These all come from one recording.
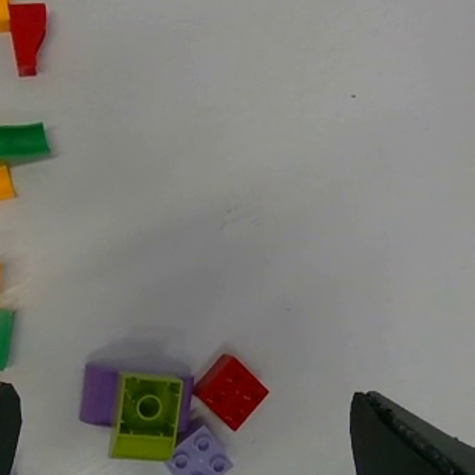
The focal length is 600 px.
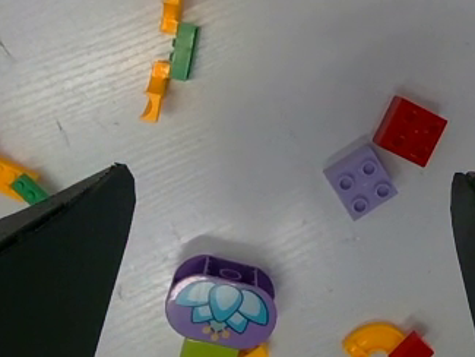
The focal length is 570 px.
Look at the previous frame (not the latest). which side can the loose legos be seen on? Left.
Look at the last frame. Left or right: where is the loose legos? Right.
